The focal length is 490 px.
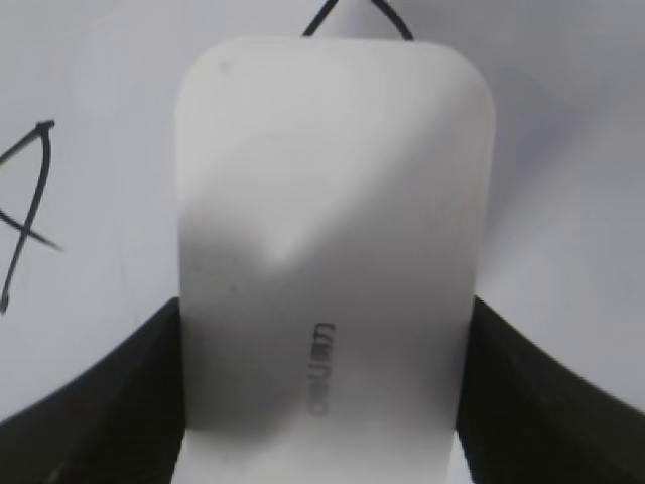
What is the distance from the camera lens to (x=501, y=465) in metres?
0.088

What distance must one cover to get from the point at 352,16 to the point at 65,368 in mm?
219

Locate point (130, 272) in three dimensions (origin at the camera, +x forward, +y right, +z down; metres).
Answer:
(0.238, -0.093, 0.024)

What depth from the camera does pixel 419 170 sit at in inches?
3.88

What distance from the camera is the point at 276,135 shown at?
0.322ft

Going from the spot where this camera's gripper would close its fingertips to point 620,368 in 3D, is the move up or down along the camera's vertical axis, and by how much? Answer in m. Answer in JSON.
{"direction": "down", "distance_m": 0.037}

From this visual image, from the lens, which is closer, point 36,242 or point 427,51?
point 427,51

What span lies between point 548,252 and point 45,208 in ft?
0.757

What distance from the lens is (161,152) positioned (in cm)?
22.6

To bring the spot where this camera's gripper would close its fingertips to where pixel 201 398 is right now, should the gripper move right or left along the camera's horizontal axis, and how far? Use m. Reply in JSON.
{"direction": "left", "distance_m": 0.025}

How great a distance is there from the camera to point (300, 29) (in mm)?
210

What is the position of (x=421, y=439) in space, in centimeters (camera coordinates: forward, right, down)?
(10.7, 2.1, 4.6)

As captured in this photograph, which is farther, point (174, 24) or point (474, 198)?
point (174, 24)

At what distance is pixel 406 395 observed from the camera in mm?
106

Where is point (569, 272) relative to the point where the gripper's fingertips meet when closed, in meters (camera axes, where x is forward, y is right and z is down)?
(0.091, 0.106, -0.004)

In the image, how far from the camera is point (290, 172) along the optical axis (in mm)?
99

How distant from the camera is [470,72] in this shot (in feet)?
0.316

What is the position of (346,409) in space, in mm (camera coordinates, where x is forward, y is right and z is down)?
(106, 5, 40)

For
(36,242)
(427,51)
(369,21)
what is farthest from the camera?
(36,242)

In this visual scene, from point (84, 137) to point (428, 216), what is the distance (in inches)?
7.44

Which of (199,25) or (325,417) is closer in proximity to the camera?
(325,417)

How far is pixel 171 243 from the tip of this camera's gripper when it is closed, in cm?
13.3

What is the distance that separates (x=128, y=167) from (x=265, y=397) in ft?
0.522

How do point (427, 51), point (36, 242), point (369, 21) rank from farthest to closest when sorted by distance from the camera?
point (36, 242) > point (369, 21) > point (427, 51)

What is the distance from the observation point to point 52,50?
0.735 ft

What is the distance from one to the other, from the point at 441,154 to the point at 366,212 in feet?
0.061

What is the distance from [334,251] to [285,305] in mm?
15
